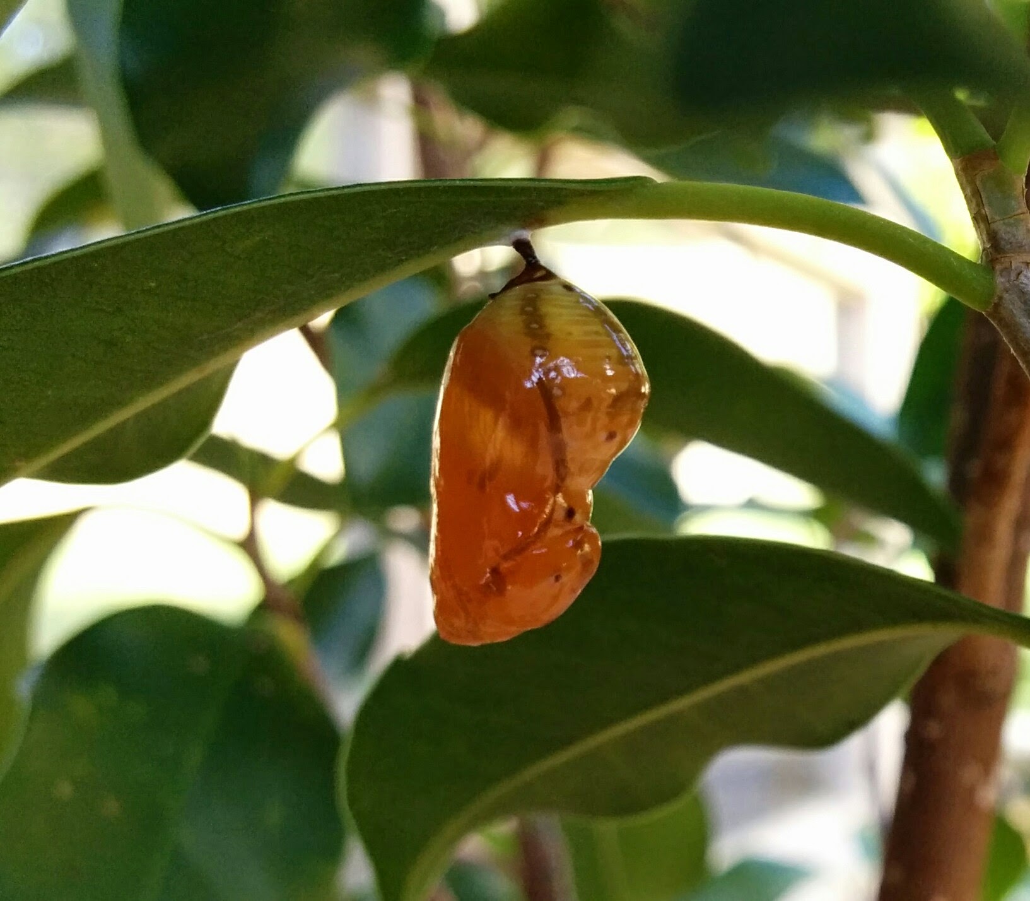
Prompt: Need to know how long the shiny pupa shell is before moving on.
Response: 0.7 inches

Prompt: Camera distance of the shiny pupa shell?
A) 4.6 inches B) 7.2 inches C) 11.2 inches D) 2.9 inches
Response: D

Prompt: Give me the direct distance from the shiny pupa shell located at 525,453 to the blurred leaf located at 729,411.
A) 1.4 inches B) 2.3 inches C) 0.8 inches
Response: A

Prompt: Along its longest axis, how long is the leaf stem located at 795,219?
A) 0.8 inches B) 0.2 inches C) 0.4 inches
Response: A

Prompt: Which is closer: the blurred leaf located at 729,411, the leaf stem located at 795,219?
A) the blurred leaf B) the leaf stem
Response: B

